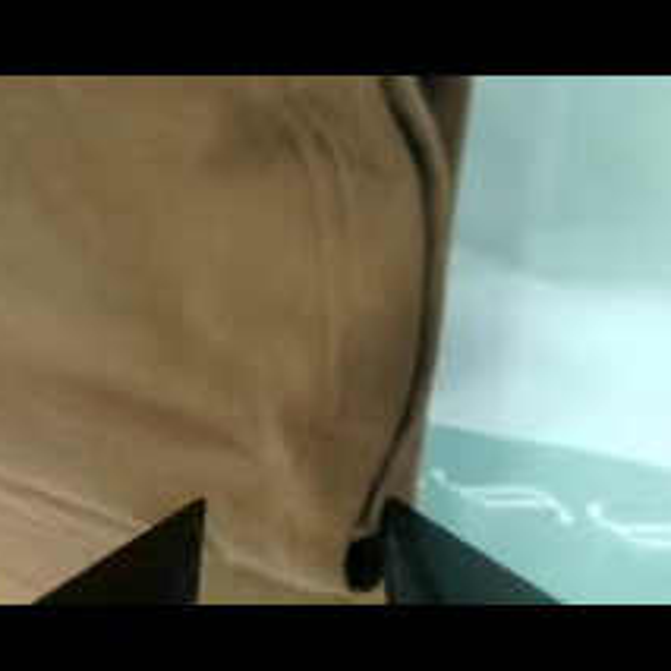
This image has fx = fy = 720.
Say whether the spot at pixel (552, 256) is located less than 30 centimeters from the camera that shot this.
yep
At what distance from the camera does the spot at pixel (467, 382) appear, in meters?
0.187 meters
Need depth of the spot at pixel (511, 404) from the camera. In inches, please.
7.3 inches
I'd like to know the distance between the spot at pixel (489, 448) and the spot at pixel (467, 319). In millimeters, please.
41 millimeters
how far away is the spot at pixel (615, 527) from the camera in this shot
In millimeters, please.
195 millimeters
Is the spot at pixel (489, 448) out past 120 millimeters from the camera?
yep
